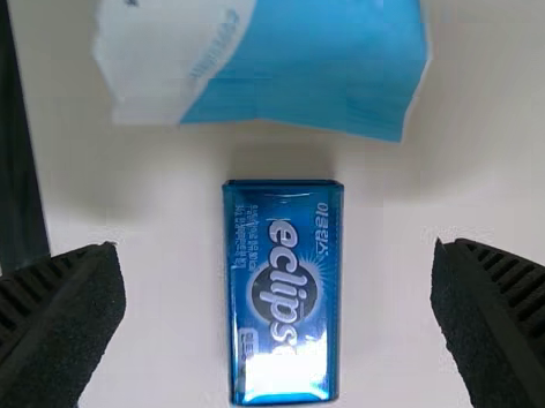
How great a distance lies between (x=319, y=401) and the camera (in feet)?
0.514

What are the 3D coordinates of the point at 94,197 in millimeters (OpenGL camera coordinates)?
(-62, 2, -164)

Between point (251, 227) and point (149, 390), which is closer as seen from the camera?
point (251, 227)

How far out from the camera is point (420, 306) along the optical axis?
0.569 ft

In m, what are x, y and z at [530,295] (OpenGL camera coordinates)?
(0.051, -0.018, -0.085)

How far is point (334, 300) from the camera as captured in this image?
0.497ft

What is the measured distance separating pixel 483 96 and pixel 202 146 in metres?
0.102

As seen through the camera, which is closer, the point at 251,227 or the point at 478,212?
the point at 251,227

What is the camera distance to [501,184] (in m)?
0.166

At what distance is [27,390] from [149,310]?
0.320 feet

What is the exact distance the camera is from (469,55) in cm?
15.8

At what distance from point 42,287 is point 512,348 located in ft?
0.297

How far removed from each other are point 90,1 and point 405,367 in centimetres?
17.5

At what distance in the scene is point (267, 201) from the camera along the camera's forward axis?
5.77 inches

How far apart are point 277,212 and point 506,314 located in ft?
0.266

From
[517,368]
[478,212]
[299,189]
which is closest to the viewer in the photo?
[517,368]

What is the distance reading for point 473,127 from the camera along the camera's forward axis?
162 mm

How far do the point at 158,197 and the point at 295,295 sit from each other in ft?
0.196

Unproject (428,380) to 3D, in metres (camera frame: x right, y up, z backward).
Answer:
(0.065, -0.073, -0.180)

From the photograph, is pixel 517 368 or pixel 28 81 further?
pixel 28 81

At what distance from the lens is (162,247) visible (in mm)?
168

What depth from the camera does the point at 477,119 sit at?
6.36 inches

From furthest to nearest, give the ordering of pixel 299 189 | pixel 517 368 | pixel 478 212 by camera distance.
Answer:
pixel 478 212
pixel 299 189
pixel 517 368
